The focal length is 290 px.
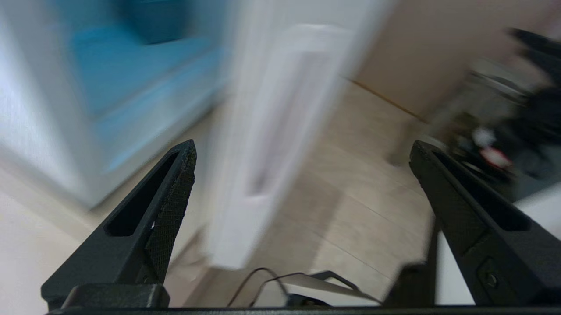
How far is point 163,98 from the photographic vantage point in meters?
0.416

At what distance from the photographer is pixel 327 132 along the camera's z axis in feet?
6.090

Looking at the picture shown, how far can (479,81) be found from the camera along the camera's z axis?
1.386m

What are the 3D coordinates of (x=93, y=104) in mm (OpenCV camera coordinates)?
(-246, -74, 374)

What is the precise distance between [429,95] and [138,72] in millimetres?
2020

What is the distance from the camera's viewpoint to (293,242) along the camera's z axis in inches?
54.00

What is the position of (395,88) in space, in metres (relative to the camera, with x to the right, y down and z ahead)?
(0.849, -0.527, 2.072)

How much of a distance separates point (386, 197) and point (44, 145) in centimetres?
176.7

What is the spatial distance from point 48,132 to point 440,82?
2139 mm

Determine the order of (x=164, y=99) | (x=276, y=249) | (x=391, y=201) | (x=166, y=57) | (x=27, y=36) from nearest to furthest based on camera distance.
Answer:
(x=27, y=36) → (x=164, y=99) → (x=166, y=57) → (x=276, y=249) → (x=391, y=201)

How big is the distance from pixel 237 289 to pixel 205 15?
1036 mm

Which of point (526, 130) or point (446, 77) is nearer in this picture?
point (526, 130)

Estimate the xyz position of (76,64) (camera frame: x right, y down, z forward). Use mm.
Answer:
(-290, -137, 406)

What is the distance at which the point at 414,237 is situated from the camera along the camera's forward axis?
1.679m

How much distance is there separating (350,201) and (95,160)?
4.929ft

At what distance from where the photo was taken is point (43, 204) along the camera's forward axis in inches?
12.17

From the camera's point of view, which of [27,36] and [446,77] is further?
[446,77]

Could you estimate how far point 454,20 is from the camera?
64.40 inches

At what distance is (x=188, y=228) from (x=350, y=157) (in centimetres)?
156.7

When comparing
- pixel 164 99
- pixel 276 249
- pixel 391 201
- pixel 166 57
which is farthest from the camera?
pixel 391 201

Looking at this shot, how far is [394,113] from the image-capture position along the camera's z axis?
7.363 feet

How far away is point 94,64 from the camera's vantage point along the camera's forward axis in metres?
0.416

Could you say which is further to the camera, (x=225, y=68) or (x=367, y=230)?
(x=367, y=230)
